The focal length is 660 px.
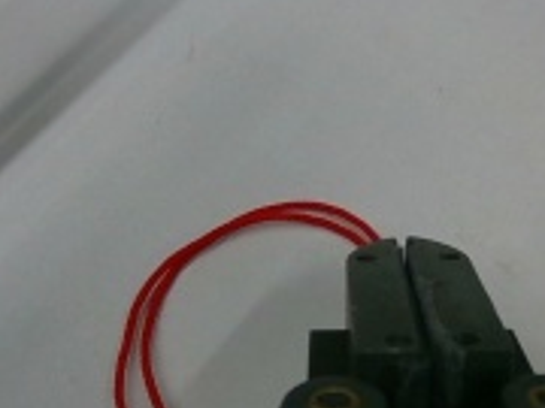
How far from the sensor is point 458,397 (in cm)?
7.0

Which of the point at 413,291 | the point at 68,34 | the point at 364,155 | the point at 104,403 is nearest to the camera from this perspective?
the point at 413,291

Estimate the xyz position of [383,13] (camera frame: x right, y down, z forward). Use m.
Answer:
(0.025, -0.043, 0.150)

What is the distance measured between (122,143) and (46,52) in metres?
0.030

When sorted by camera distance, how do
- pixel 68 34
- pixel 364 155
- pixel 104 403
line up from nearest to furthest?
pixel 104 403 → pixel 364 155 → pixel 68 34

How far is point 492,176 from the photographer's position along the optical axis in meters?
0.126

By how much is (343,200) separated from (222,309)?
0.031 m

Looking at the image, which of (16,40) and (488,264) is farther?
(16,40)

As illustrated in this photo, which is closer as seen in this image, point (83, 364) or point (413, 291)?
point (413, 291)

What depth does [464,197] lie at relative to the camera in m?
0.125

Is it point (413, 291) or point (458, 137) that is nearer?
point (413, 291)

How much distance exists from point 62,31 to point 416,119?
0.261 feet

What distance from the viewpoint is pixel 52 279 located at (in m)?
0.122

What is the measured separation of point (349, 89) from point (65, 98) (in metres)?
0.059

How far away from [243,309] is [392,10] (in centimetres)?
7.8

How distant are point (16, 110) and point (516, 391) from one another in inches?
4.52

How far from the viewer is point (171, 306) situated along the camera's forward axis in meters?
0.117

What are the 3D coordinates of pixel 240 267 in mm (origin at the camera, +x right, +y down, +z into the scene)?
(-5, 12, 120)

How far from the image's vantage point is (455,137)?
0.132 metres

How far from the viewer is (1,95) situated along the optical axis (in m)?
0.144

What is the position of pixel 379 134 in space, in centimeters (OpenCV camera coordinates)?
(2.2, -1.4, 13.3)

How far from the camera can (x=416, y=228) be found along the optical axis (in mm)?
122

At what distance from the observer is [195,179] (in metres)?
0.131
